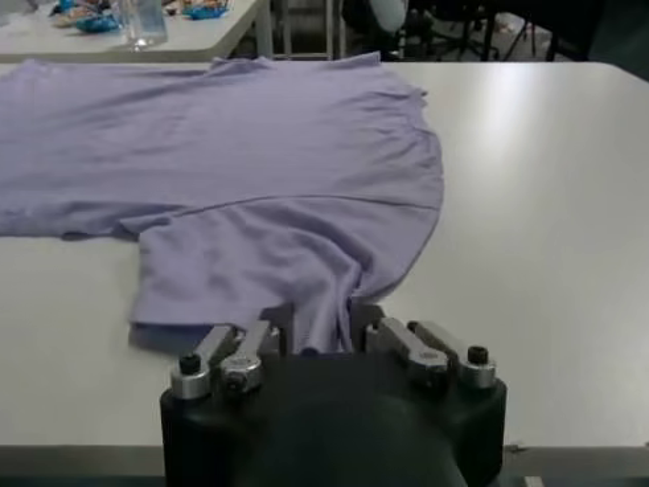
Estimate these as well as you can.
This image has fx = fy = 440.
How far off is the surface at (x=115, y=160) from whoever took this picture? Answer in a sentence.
The range from the camera to the surface at (x=115, y=160) is 37.1 centimetres.
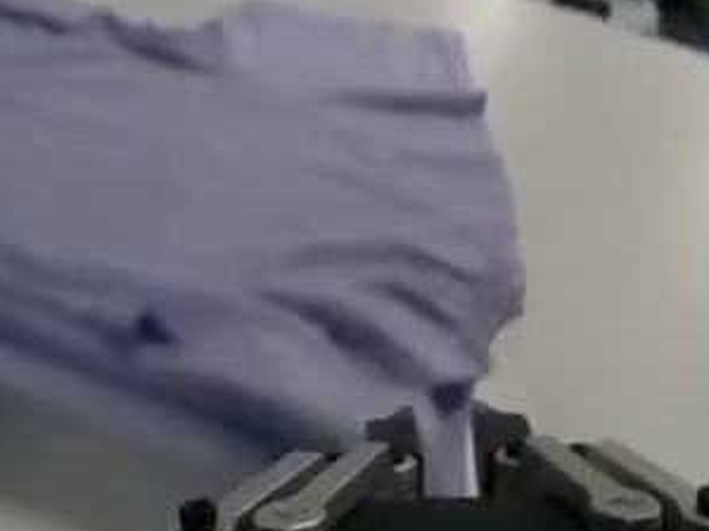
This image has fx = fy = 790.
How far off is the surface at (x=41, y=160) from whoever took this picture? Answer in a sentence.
The range from the camera to the surface at (x=41, y=160) is 38.3 centimetres.
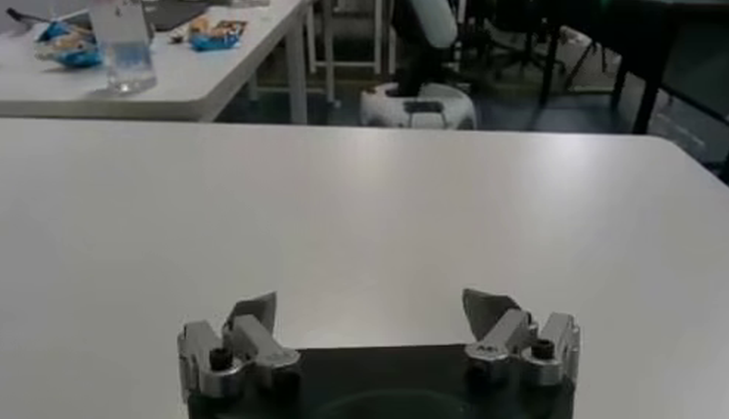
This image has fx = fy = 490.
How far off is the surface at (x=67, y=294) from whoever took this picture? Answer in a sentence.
The range from the camera to the surface at (x=67, y=294) is 34.5 centimetres.
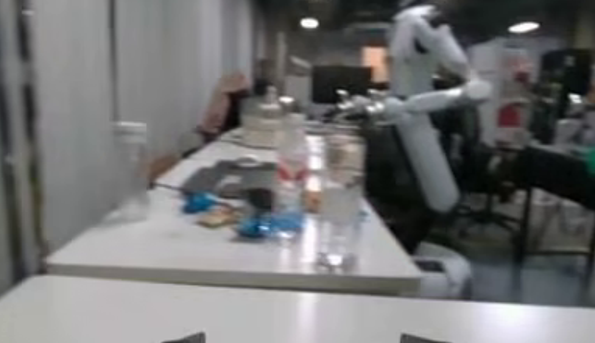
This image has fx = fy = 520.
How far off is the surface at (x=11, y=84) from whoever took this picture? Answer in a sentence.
The range from the camera to the surface at (x=11, y=84) is 198.5 centimetres.
